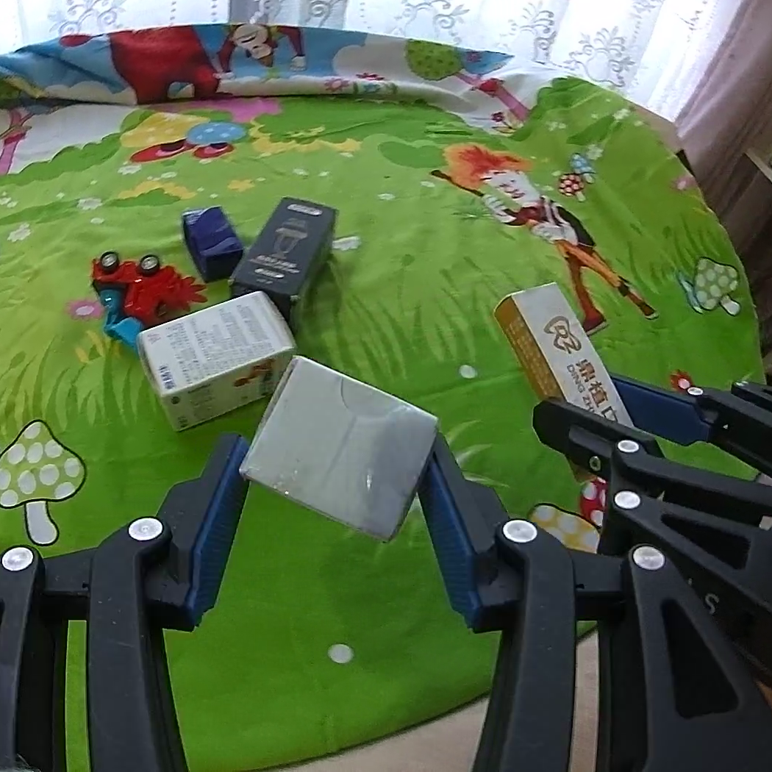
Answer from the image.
Which side edge of the image is the small blue box at x=209, y=240 not close to, right or left?
right
Which border of the image, right or left, is nearer to the red toy car?
left
Is the horizontal gap from the white-green box at x=217, y=357 to the right edge bigger than half the image width?
yes
